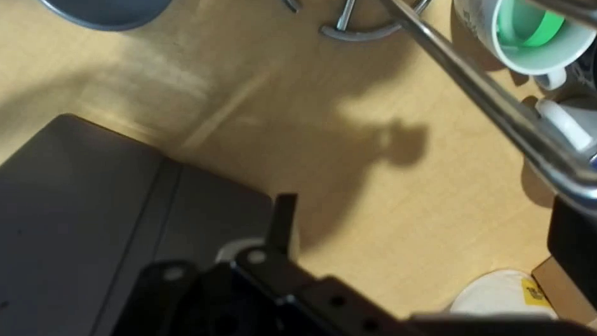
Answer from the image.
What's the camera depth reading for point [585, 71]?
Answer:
Depth: 33.1 centimetres.
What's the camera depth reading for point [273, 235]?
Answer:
Depth: 13.0 centimetres.
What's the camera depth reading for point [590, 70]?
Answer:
Depth: 32.2 centimetres.
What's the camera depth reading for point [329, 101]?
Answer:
Depth: 40.4 centimetres.
